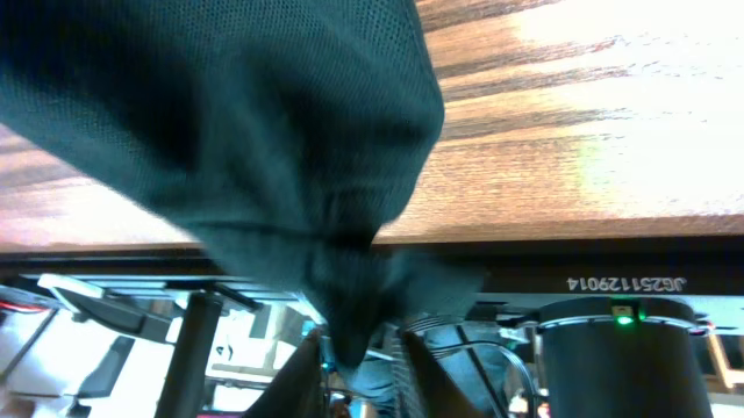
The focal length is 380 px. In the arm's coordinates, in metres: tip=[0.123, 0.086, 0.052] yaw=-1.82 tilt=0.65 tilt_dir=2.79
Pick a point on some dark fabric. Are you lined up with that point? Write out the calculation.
Dark fabric: at (247, 109)
Spot straight below the gripper: (382, 173)
Offset right in the image ≈ -0.039 m
Offset up in the image ≈ 0.021 m
Image right, in the arm's axes = (cos(yaw), sin(yaw)) = (cos(-1.82), sin(-1.82)) = (-0.247, -0.969)
Image up, in the arm's axes = (-sin(yaw), cos(yaw)) = (0.969, -0.247)
Move = offset right × image right + offset up × image up = -0.039 × (-0.247, -0.969) + 0.021 × (0.969, -0.247) = (0.030, 0.033) m
Goal = tip + move = (0.123, 0.086) + (0.030, 0.033) = (0.153, 0.119) m
Length of the move = √(0.030² + 0.033²) = 0.045 m
Lined up (within 0.02 m)? 0.045 ≥ 0.02, so no
